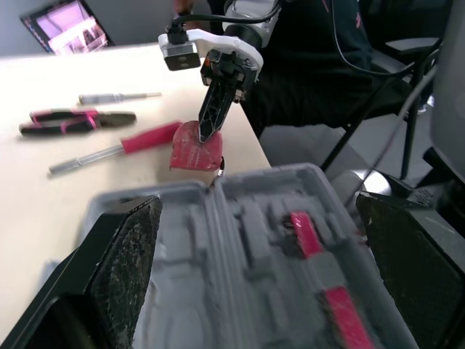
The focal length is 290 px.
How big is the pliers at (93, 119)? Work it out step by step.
Physical span ≈ 16.5 cm
Endpoints: (26, 123), (135, 118)
Apparent span = √((135 − 26)² + (123 − 118)²) = 109 px
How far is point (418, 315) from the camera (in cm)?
6.9
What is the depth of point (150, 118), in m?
0.42
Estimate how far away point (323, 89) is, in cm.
89.5
